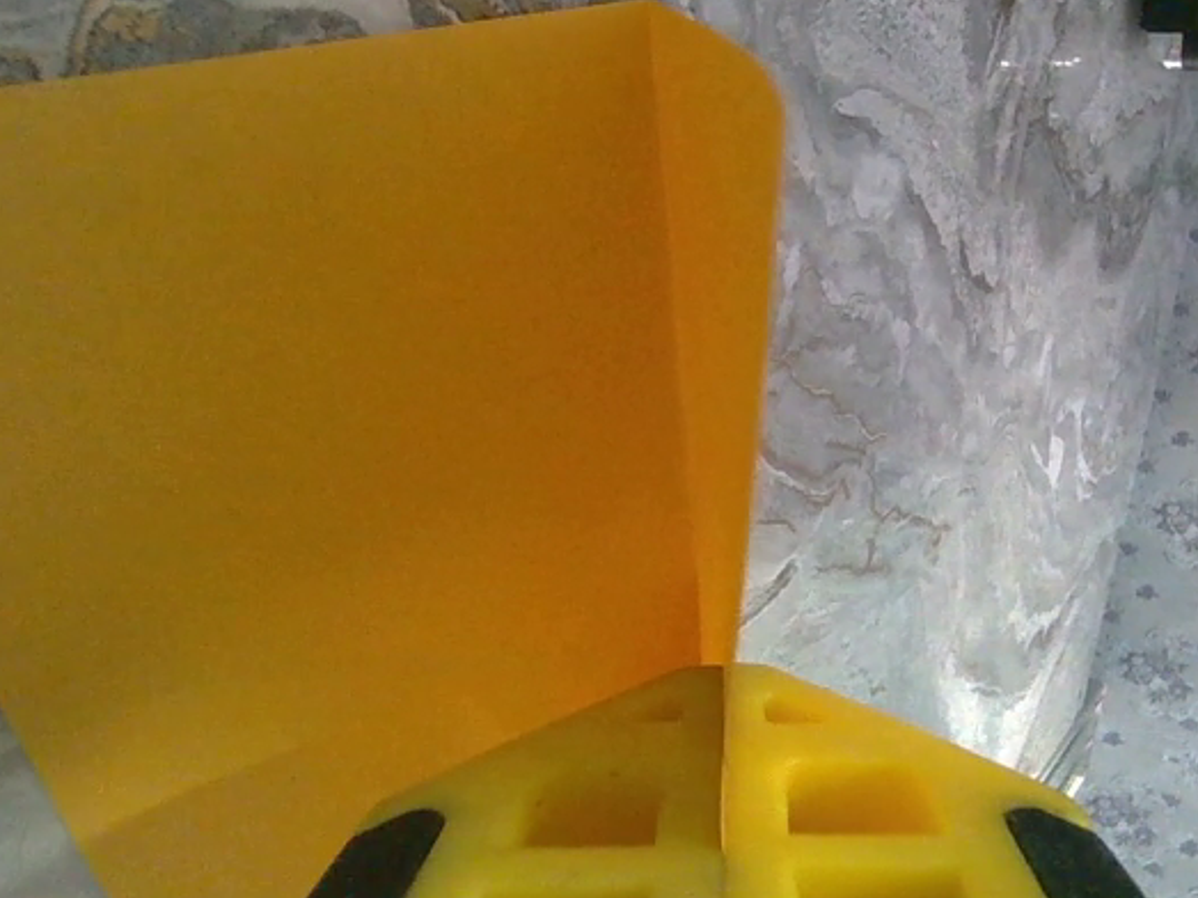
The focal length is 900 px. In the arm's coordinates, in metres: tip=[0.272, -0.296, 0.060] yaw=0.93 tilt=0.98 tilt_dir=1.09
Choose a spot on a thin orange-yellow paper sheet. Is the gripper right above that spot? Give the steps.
Thin orange-yellow paper sheet: at (365, 342)
Going straight down, the gripper lands at: (454, 596)
Gap right in the picture ≈ -0.008 m
Gap up in the picture ≈ 0.035 m
Picture right, in the arm's axes = (cos(yaw), sin(yaw)) = (cos(0.93), sin(0.93)) = (0.598, 0.802)
Picture up, in the arm's axes = (-sin(yaw), cos(yaw)) = (-0.802, 0.598)
Move = gap right × picture right + gap up × picture up = -0.008 × (0.598, 0.802) + 0.035 × (-0.802, 0.598) = (-0.033, 0.015) m
Target = tip + move = (0.272, -0.296) + (-0.033, 0.015) = (0.239, -0.281) m
Length of the move = √((-0.033)² + 0.015²) = 0.036 m
Lined up (within 0.02 m)? 0.036 ≥ 0.02, so no
